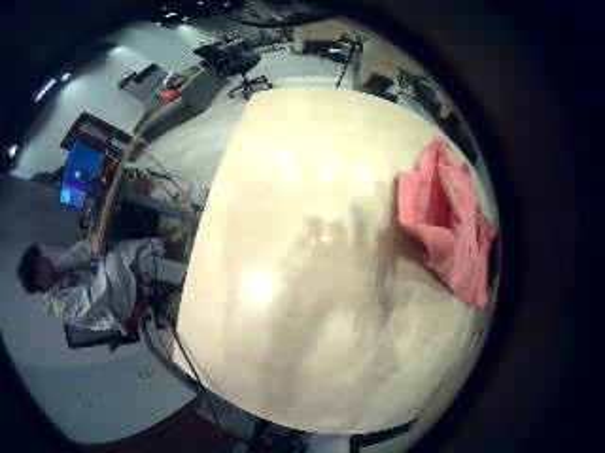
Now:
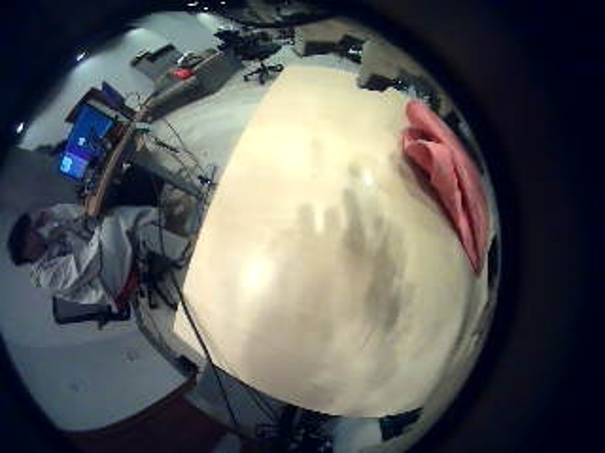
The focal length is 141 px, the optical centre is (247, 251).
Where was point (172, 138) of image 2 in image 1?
[165, 164]
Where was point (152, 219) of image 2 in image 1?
[151, 251]
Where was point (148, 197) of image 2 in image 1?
[147, 228]
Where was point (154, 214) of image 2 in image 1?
[153, 245]
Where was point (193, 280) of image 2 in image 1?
[182, 326]
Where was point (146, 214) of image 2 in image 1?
[146, 246]
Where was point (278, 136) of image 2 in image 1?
[235, 203]
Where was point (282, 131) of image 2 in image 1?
[238, 196]
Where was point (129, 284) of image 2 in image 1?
[136, 311]
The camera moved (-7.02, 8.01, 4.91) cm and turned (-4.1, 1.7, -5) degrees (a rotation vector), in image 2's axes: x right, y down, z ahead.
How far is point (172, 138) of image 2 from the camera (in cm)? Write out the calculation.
In image 1: (165, 164)
Lens distortion: too large to triangulate
Depth ≈ 164.1 cm
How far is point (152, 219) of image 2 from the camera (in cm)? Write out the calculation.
In image 1: (151, 251)
Lens distortion: too large to triangulate
Depth ≈ 77.9 cm
